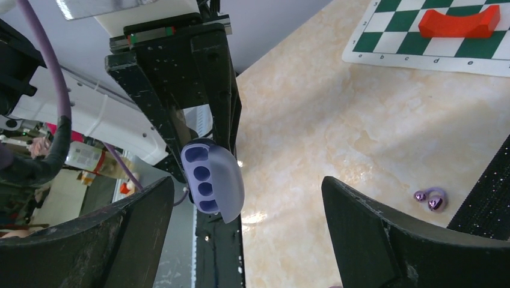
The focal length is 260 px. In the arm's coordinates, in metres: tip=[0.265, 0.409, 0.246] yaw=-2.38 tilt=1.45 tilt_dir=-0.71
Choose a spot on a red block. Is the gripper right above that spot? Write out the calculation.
Red block: pixel (460, 21)
Where the gripper would land: (378, 242)
Error right in the image ~ 0.165 m
Error up in the image ~ 0.239 m
Image right, in the arm's axes = (cos(yaw), sin(yaw)) = (cos(-2.38), sin(-2.38)) = (-0.724, -0.690)
Image up, in the arm's axes = (-sin(yaw), cos(yaw)) = (0.690, -0.724)
Move = error right * image right + error up * image up = 0.165 * (-0.724, -0.690) + 0.239 * (0.690, -0.724) = (0.045, -0.287) m
Target = tip + move = (0.265, 0.409) + (0.045, -0.287) = (0.310, 0.122) m
Distance to move = sqrt(0.045**2 + (-0.287)**2) = 0.291 m
Lined up (within 0.02 m)? 0.291 >= 0.02, so no
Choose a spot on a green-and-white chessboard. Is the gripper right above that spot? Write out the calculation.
Green-and-white chessboard: pixel (421, 36)
Where the gripper would land: (378, 242)
Error right in the image ~ 0.124 m
Error up in the image ~ 0.256 m
Image right, in the arm's axes = (cos(yaw), sin(yaw)) = (cos(-2.38), sin(-2.38)) = (-0.724, -0.690)
Image up, in the arm's axes = (-sin(yaw), cos(yaw)) = (0.690, -0.724)
Move = error right * image right + error up * image up = 0.124 * (-0.724, -0.690) + 0.256 * (0.690, -0.724) = (0.087, -0.271) m
Target = tip + move = (0.265, 0.409) + (0.087, -0.271) = (0.352, 0.138) m
Distance to move = sqrt(0.087**2 + (-0.271)**2) = 0.285 m
Lined up (within 0.02 m)? 0.285 >= 0.02, so no
